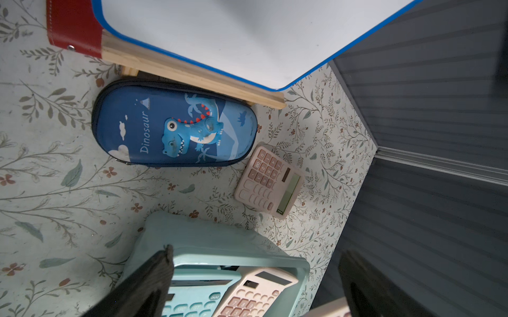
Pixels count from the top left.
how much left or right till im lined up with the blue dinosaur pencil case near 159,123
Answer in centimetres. My estimate is 12.3 cm to the left.
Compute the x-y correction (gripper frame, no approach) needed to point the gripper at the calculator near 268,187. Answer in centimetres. It's 3.4 cm to the right and 14.5 cm down.
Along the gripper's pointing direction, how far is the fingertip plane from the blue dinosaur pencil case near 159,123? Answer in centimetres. 16.5 cm ahead.
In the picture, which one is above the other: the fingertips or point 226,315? The fingertips appear above point 226,315 in the picture.
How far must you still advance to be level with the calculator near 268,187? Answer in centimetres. 26.2 cm.
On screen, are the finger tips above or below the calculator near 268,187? In the frame, the finger tips are below the calculator near 268,187.
